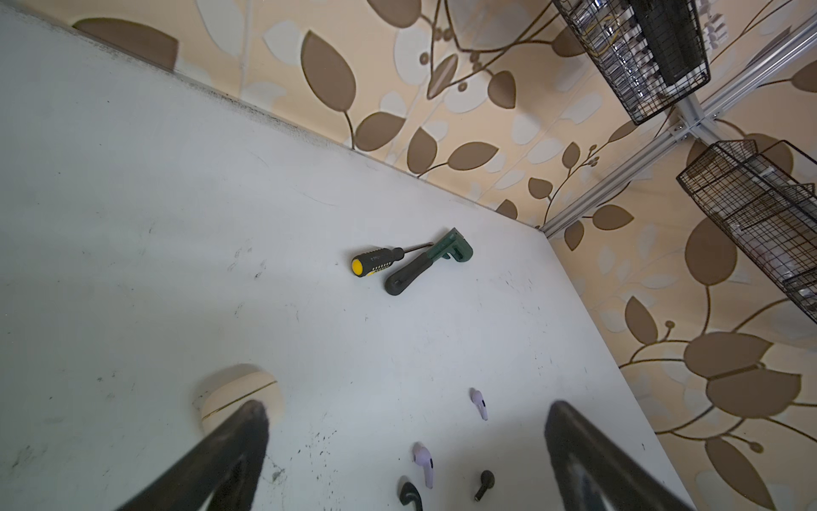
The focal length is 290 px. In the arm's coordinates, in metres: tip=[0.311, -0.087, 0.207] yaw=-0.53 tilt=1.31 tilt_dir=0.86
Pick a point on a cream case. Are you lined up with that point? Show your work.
Cream case: at (239, 388)
Going straight down, the gripper lands at: (258, 500)
Error right in the image ≈ -0.040 m
Error up in the image ≈ 0.058 m
Image right, in the arm's axes = (cos(yaw), sin(yaw)) = (cos(-0.53), sin(-0.53)) = (0.863, -0.506)
Image up, in the arm's axes = (-sin(yaw), cos(yaw)) = (0.506, 0.863)
Move = error right · image right + error up · image up = -0.040 · (0.863, -0.506) + 0.058 · (0.506, 0.863) = (-0.005, 0.070) m
Target = tip + move = (0.311, -0.087) + (-0.005, 0.070) = (0.306, -0.017) m
Length of the move = √((-0.005)² + 0.070²) = 0.070 m
Lined up (within 0.02 m)? 0.070 ≥ 0.02, so no
